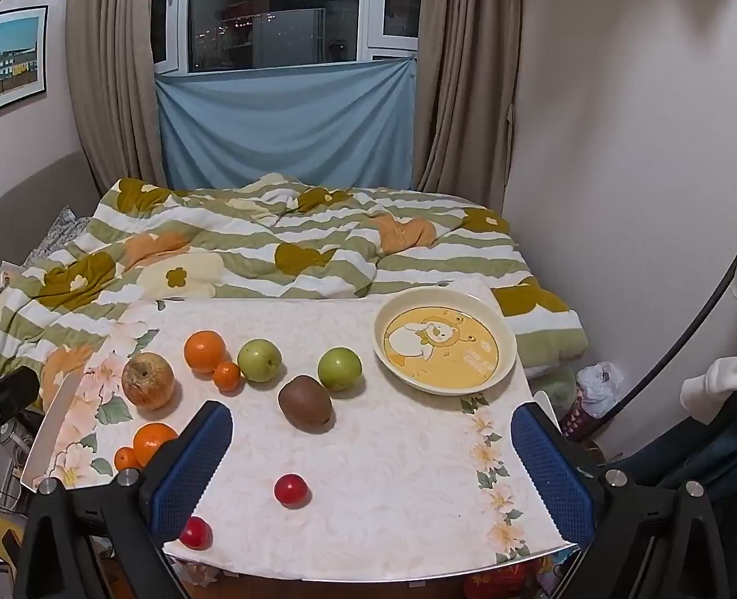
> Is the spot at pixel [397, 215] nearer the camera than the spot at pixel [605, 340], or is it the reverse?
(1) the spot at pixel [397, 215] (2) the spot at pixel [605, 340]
2
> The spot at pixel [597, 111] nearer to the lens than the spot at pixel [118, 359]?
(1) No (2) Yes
1
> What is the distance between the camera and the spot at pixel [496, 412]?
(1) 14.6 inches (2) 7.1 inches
1
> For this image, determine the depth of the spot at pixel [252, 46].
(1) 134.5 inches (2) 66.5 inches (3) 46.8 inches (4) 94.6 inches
3
